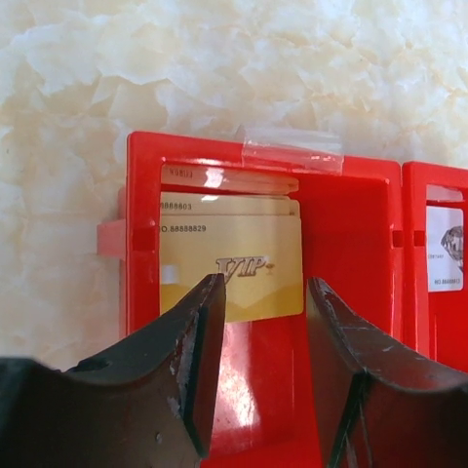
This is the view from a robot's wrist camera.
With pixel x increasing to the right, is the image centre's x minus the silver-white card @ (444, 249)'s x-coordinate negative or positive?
negative
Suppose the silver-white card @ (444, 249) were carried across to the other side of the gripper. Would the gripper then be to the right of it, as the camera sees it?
yes
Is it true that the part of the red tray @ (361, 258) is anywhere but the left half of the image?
yes
